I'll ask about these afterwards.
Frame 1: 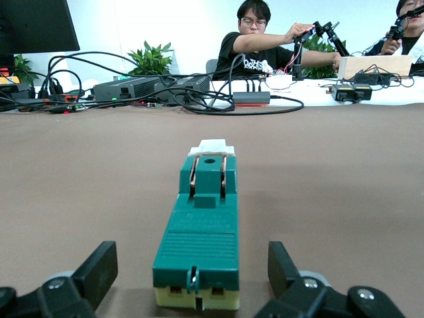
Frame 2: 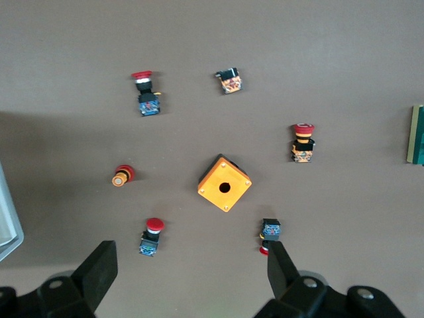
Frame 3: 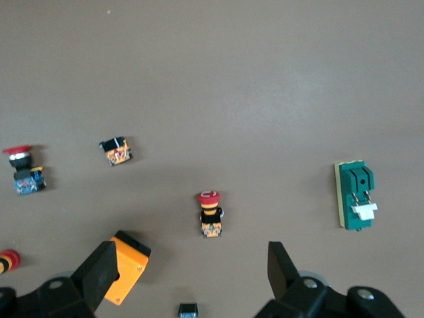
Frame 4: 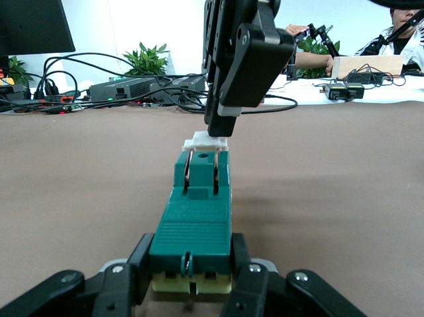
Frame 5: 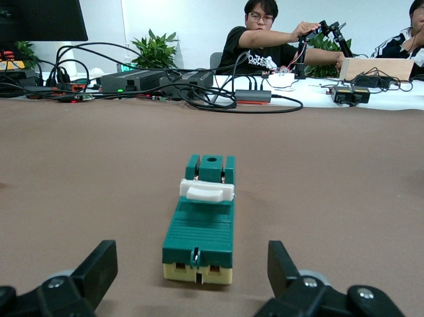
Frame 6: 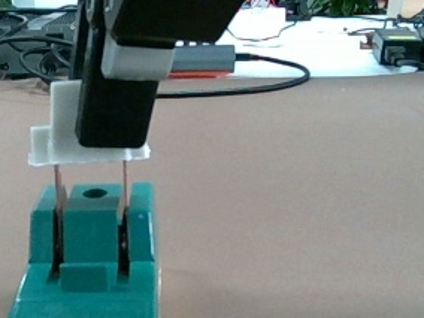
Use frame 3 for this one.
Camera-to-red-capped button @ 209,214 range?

It's 0.436 metres away.

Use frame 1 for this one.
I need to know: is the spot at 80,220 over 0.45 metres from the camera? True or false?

False

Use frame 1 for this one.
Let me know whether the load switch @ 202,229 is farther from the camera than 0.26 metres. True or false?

False

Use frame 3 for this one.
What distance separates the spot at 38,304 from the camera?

Roughly 0.096 metres.

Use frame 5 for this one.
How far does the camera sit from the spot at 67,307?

It's 0.085 metres away.

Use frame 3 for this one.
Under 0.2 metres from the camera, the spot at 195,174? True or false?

False

